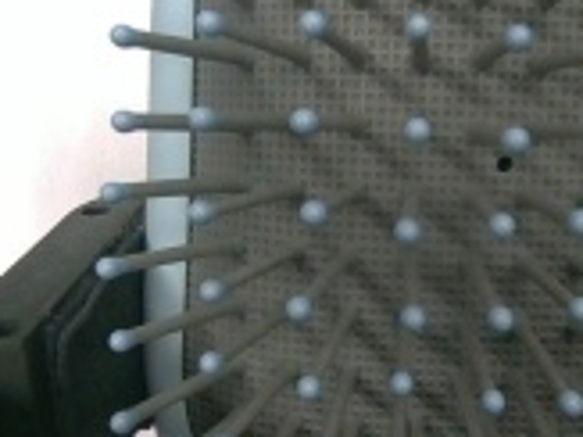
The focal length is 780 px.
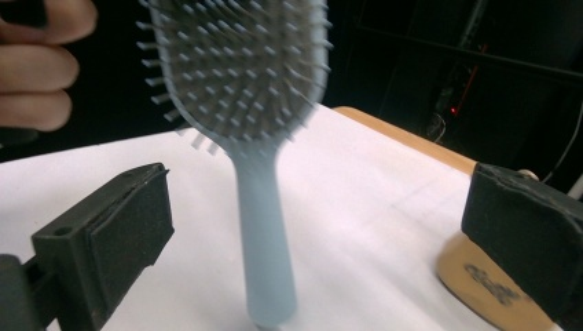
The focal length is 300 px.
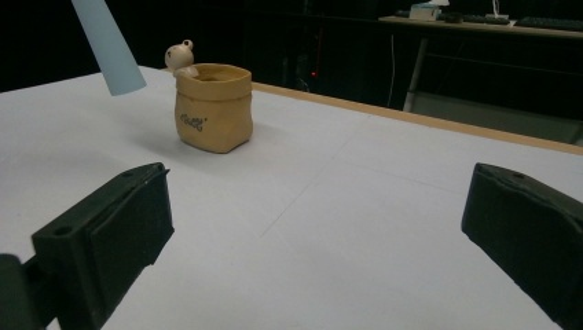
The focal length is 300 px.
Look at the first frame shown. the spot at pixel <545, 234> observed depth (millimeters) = 84
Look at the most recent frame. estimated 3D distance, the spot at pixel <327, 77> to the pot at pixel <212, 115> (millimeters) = 1743
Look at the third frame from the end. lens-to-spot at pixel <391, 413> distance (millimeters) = 88
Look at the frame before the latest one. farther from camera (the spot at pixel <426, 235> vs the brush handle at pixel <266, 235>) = spot at pixel <426, 235>
